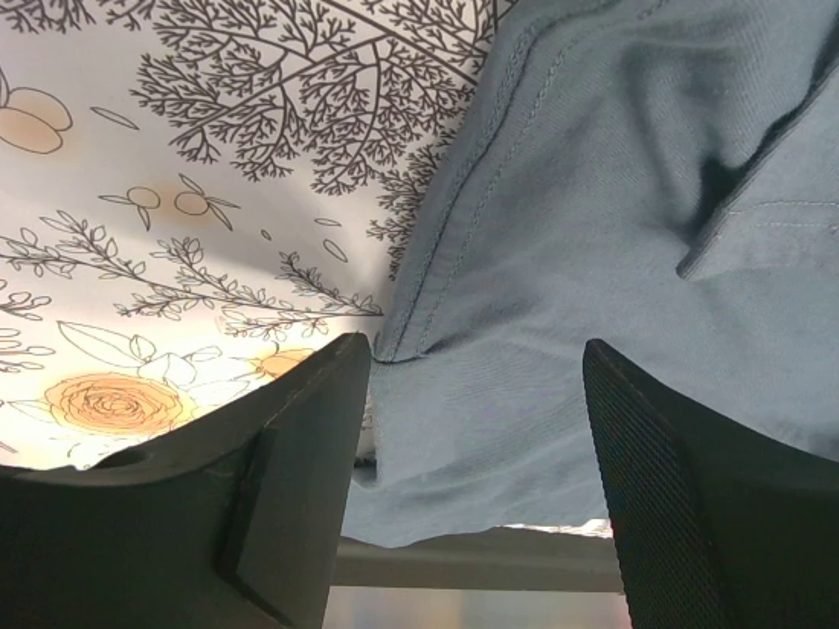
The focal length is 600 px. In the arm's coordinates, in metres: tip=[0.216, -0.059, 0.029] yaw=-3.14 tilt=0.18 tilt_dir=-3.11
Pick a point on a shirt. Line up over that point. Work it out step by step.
Shirt: at (732, 101)
Going straight down, the gripper lands at: (462, 308)
Gap right in the image ≈ 0.048 m
Gap up in the image ≈ 0.065 m
Image right, in the arm's axes = (cos(yaw), sin(yaw)) = (cos(-3.14), sin(-3.14)) = (-1.000, -0.002)
Image up, in the arm's axes = (-sin(yaw), cos(yaw)) = (0.002, -1.000)
Move = gap right · image right + gap up · image up = 0.048 · (-1.000, -0.002) + 0.065 · (0.002, -1.000) = (-0.048, -0.065) m
Target = tip + move = (0.216, -0.059) + (-0.048, -0.065) = (0.168, -0.124) m
Length of the move = √((-0.048)² + (-0.065)²) = 0.081 m
Lined up to begin with (within 0.02 m)? 0.081 ≥ 0.02, so no
